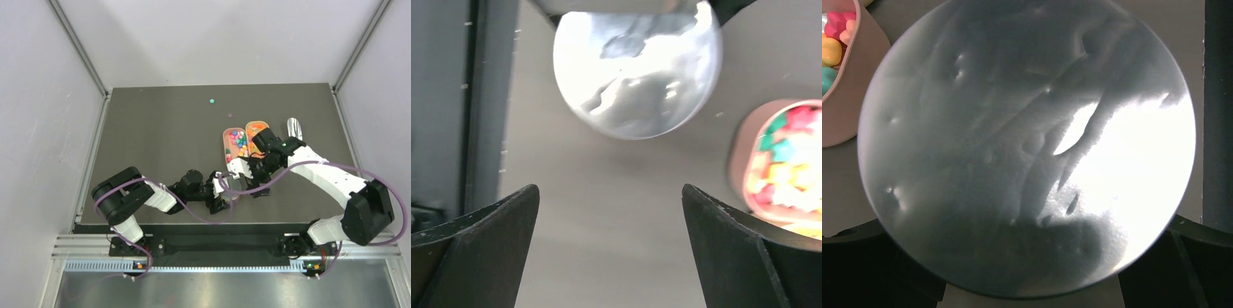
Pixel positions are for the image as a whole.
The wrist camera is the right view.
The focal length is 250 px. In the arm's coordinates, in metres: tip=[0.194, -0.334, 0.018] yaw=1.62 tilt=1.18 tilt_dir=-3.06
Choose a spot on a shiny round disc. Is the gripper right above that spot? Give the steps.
Shiny round disc: pixel (1027, 147)
Where the gripper would land: (1032, 186)
Gap right in the picture ≈ 0.006 m
Gap up in the picture ≈ -0.007 m (measured parallel to the ground, though from here the point appears above the landing spot)
Picture right, in the arm's axes = (cos(yaw), sin(yaw)) = (cos(1.62), sin(1.62)) = (-0.049, 0.999)
Picture up, in the arm's axes = (-sin(yaw), cos(yaw)) = (-0.999, -0.049)
Move = gap right * picture right + gap up * picture up = 0.006 * (-0.049, 0.999) + (-0.007) * (-0.999, -0.049) = (0.007, 0.006) m
Target = tip + move = (0.194, -0.334) + (0.007, 0.006) = (0.201, -0.328) m
Distance to move = sqrt(0.007^2 + 0.006^2) = 0.009 m
Lined up (within 0.02 m)? 0.009 < 0.02, so yes
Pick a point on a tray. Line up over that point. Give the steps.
Tray: pixel (850, 122)
Where the gripper would land: (1032, 186)
Gap right in the picture ≈ -0.109 m
Gap up in the picture ≈ 0.036 m
Picture right, in the arm's axes = (cos(yaw), sin(yaw)) = (cos(1.62), sin(1.62)) = (-0.049, 0.999)
Picture up, in the arm's axes = (-sin(yaw), cos(yaw)) = (-0.999, -0.049)
Move = gap right * picture right + gap up * picture up = -0.109 * (-0.049, 0.999) + 0.036 * (-0.999, -0.049) = (-0.031, -0.111) m
Target = tip + move = (0.194, -0.334) + (-0.031, -0.111) = (0.163, -0.445) m
Distance to move = sqrt((-0.031)^2 + (-0.111)^2) = 0.115 m
Already lined up (within 0.02 m)? 0.115 >= 0.02, so no
